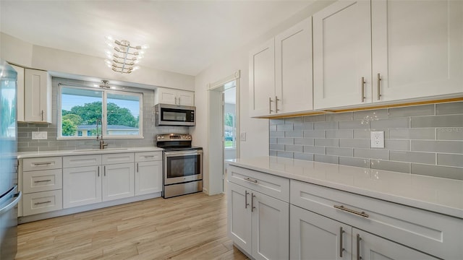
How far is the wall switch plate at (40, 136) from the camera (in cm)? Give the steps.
Endpoints: (31, 135), (47, 135)
Real size ≈ 25.7 cm
Size in the image = 47 - 31 = 16 px
Focal length ≈ 190 px
Distance from the camera = focal length · real size / size in the image = 190 · 25.7 / 16 = 305.2 cm
